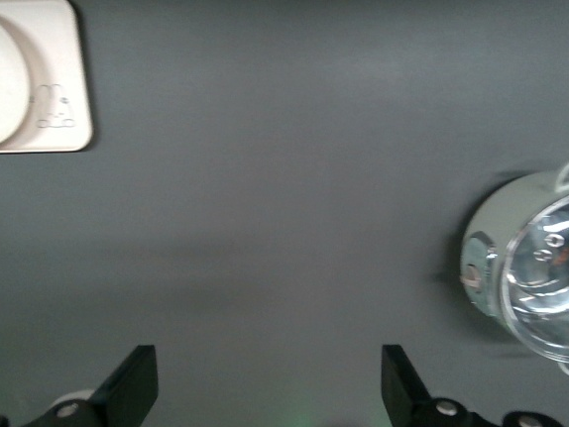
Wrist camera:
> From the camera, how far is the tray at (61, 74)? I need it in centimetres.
56.7 cm from the camera.
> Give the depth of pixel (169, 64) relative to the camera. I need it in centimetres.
Looks like 56.0 cm.
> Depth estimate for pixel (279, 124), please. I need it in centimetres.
I'd estimate 57.2 cm.
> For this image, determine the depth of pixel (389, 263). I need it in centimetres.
That's 61.4 cm.
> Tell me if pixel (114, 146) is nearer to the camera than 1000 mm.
yep
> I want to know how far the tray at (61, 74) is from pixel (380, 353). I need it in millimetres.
Roughly 669 mm in a straight line.
